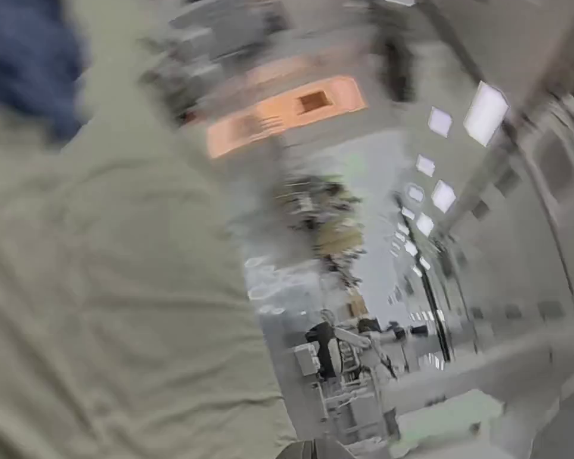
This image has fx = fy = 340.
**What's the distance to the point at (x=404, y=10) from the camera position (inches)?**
271.4 inches

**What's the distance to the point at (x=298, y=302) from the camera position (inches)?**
183.2 inches

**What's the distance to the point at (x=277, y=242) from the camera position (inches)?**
185.0 inches

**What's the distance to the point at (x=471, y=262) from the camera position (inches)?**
297.7 inches

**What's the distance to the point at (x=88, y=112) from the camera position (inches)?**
21.4 inches

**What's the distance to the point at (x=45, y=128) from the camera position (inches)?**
16.5 inches

